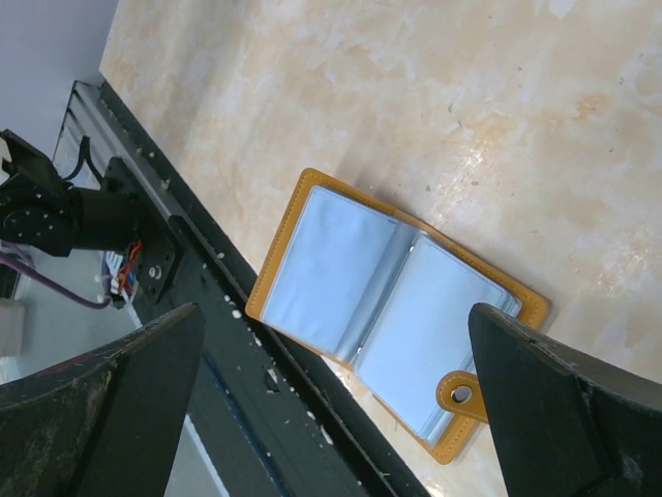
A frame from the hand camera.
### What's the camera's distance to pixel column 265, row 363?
Close to 34.1 cm.

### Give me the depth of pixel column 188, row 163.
About 43.4 cm.

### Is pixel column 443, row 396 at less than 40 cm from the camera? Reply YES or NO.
YES

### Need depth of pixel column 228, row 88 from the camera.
It's about 39.6 cm away.

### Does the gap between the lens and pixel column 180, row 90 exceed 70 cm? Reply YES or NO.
NO

